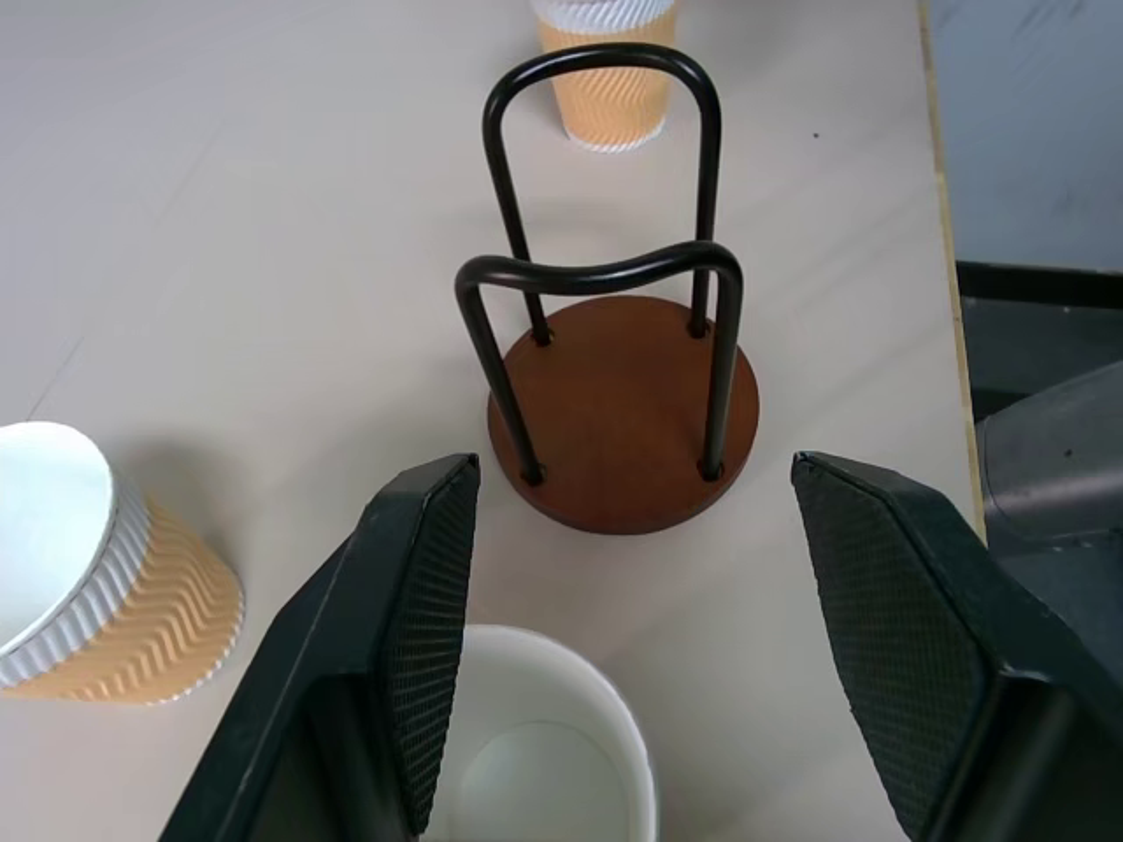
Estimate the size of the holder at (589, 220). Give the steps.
True size ≈ 15.3 cm
Edge pixels: (567, 50), (631, 531)
Size in pixels = √((631 - 567)² + (531 - 50)²) = 485 px
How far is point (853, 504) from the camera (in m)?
0.08
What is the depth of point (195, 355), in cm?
31.5
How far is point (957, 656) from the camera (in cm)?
6.2
